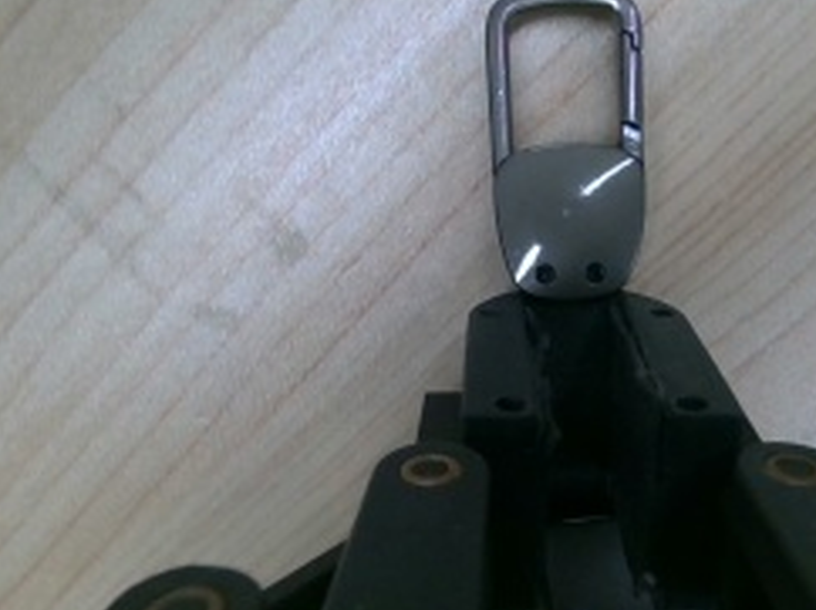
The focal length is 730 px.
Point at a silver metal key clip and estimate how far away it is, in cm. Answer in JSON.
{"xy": [568, 187], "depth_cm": 8.6}
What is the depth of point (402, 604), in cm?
5.6
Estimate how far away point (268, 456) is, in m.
0.118
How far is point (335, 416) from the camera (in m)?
0.117
